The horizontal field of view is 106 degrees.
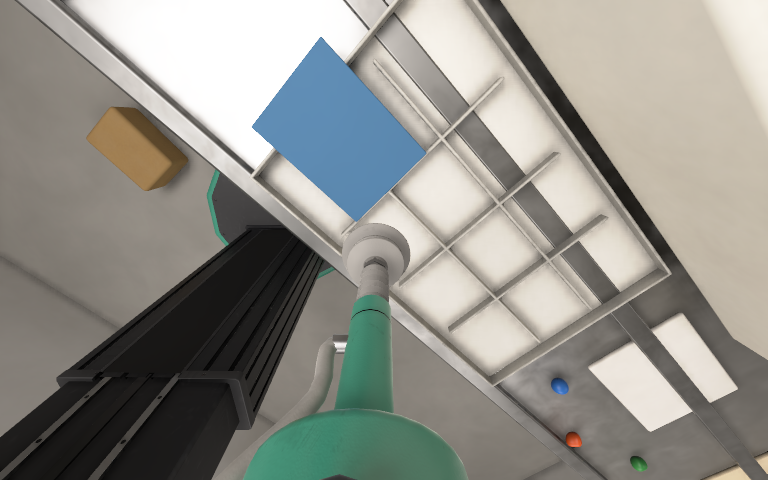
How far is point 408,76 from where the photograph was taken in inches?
12.61

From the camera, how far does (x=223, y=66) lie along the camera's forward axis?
32.7cm

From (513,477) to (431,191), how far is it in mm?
2473

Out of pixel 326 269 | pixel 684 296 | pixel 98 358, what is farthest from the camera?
pixel 326 269

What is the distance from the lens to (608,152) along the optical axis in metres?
0.316

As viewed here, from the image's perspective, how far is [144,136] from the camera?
105.9cm

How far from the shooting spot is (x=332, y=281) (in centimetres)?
141.0

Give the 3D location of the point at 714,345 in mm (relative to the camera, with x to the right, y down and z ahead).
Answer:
(536, 171, 470)

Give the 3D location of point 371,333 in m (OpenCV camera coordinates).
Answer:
(-0.005, 0.034, 0.107)

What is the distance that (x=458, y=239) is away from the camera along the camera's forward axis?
0.378 m

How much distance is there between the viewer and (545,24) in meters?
0.246

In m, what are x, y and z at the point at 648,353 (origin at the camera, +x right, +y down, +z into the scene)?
(0.422, 0.181, 0.463)

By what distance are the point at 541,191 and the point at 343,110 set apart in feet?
0.858

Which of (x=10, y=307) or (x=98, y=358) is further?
(x=10, y=307)

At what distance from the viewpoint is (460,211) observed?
37.8 centimetres

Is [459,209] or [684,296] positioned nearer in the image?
[459,209]

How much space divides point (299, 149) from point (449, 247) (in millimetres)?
221

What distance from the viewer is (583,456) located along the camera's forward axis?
22.79 inches

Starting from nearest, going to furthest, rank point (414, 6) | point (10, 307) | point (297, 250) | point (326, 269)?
point (414, 6) → point (297, 250) → point (326, 269) → point (10, 307)

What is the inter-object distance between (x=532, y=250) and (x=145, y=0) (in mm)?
535

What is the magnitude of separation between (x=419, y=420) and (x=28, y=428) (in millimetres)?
1784

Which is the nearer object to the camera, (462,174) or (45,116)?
(462,174)

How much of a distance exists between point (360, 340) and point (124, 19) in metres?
0.436
